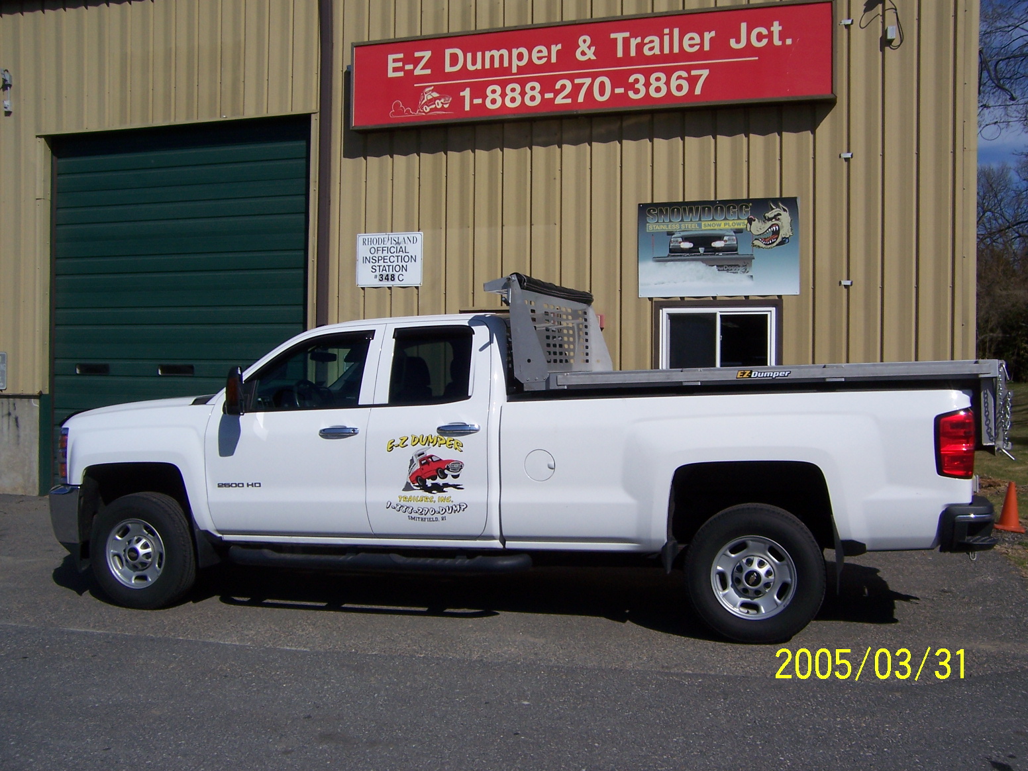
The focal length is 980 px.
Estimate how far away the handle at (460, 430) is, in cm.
589.4
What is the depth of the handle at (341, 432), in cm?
607.7
